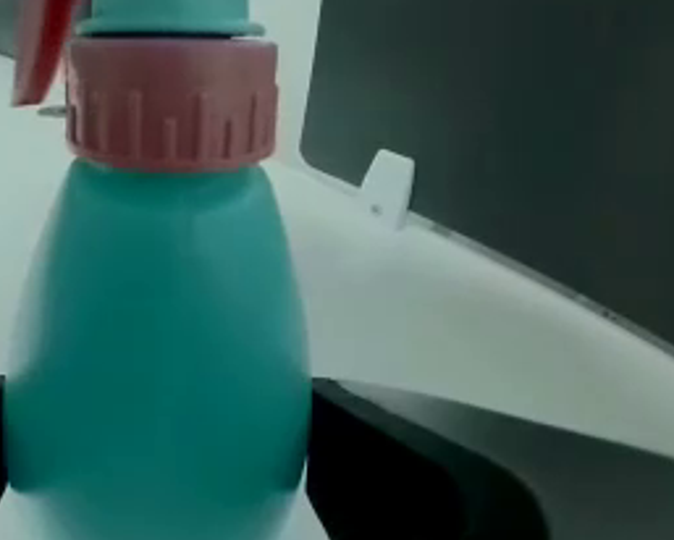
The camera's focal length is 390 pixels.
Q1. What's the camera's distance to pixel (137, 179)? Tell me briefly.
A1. About 5.9 cm from the camera.

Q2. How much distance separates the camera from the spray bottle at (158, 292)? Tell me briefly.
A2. Depth: 6.4 cm.

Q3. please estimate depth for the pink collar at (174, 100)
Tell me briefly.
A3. Approximately 5.5 cm.

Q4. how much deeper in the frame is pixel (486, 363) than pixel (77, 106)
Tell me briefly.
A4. Pixel (486, 363) sits 18.5 cm further back.

